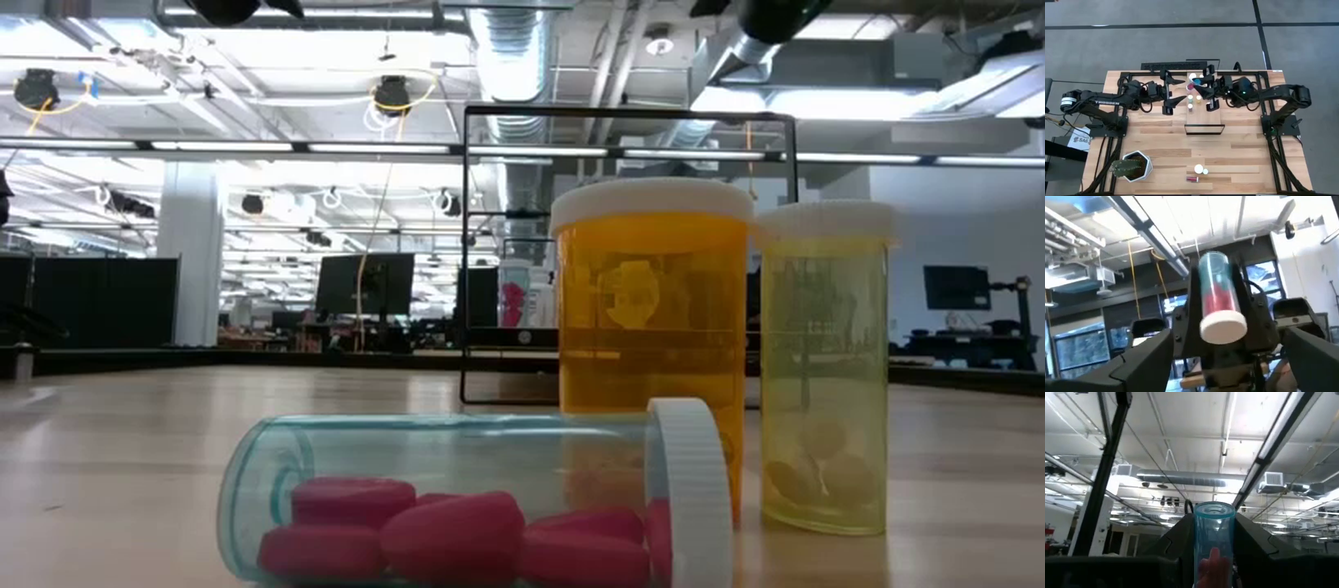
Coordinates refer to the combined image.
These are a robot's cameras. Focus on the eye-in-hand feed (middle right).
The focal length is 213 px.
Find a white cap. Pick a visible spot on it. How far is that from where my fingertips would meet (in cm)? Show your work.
Where the fingertips would meet: pixel (1228, 337), depth ≈ 11.0 cm
White cap: pixel (1223, 326), depth ≈ 11.8 cm
Forward = object depth − fingertip depth = 11.8 − 11.0 = 0.8 cm
Right of the fingertips ≈ -0.2 cm
Down from the fingertips ≈ -0.5 cm
Straight-line distance = √(forward² + right² + down²) = √(0.8² + (-0.2)² + (-0.5)²) = 1.0 cm
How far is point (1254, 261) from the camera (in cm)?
476.9
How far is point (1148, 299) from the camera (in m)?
4.72
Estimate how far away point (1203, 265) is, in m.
0.15
